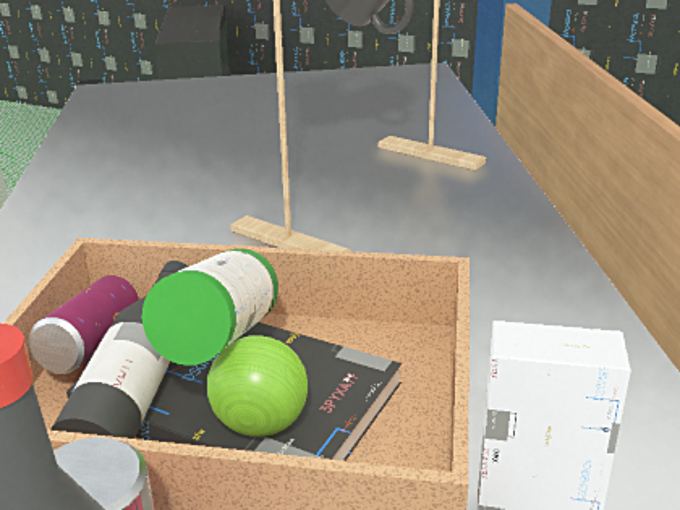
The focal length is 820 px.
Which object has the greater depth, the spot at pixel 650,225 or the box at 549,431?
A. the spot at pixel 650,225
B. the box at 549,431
A
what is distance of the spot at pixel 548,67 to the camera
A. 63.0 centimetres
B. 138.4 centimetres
B
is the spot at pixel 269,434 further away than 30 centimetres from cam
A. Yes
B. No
A
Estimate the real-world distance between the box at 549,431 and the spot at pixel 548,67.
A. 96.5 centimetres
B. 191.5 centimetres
A
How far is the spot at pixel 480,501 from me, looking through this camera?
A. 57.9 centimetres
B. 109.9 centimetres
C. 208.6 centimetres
A
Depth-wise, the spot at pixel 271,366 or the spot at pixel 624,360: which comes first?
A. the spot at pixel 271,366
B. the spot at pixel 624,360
B
